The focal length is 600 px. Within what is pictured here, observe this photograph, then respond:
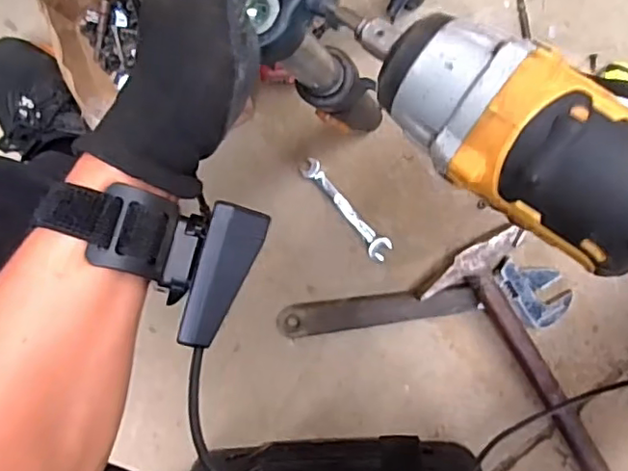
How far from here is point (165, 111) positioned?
249 mm

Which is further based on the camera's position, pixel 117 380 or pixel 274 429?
pixel 274 429

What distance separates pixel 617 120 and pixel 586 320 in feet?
1.51

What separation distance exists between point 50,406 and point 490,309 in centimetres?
45.6

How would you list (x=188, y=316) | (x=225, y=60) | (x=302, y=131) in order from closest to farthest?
(x=225, y=60), (x=188, y=316), (x=302, y=131)

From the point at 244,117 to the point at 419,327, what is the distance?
29.1cm

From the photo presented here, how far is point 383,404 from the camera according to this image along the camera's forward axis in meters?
0.65

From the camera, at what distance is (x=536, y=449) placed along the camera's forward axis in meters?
0.64

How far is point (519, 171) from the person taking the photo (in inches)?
8.49

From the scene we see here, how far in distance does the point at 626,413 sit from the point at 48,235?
603 millimetres

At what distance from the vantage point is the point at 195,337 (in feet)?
0.93

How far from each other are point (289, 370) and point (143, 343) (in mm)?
168

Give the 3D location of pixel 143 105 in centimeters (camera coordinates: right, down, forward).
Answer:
(-7.2, -5.6, 24.9)

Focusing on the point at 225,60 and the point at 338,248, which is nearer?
the point at 225,60

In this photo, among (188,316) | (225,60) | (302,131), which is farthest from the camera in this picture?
(302,131)

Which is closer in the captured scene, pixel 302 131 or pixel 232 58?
pixel 232 58

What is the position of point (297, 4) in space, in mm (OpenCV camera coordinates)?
(-8, -105, 261)

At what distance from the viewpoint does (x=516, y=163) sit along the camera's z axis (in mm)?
216

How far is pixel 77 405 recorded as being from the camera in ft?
0.80

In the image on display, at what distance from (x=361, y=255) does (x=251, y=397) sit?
0.636 ft

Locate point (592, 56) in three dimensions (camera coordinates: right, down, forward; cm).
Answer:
(28.1, -18.1, 58.5)

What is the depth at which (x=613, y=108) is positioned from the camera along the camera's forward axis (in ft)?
0.69

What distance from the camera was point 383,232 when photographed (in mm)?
629
